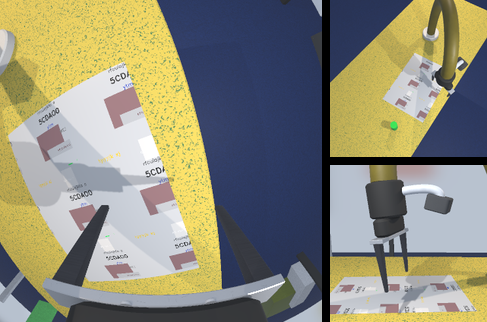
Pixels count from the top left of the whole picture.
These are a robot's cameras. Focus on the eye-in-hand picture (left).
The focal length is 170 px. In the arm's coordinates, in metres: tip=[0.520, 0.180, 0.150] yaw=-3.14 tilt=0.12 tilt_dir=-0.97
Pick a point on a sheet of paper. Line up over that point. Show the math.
Sheet of paper: pixel (98, 168)
Spot straight below the gripper: (164, 182)
Offset right in the image ≈ -0.078 m
Offset up in the image ≈ 0.015 m
Image right, in the arm's axes = (cos(yaw), sin(yaw)) = (cos(-3.14), sin(-3.14)) = (-1.000, -0.002)
Image up, in the arm's axes = (-sin(yaw), cos(yaw)) = (0.002, -1.000)
Move = offset right * image right + offset up * image up = -0.078 * (-1.000, -0.002) + 0.015 * (0.002, -1.000) = (0.078, -0.015) m
Goal = tip + move = (0.520, 0.180) + (0.078, -0.015) = (0.598, 0.165) m
Length of the move = sqrt(0.078^2 + (-0.015)^2) = 0.079 m
Already lined up (within 0.02 m)? 0.079 >= 0.02, so no
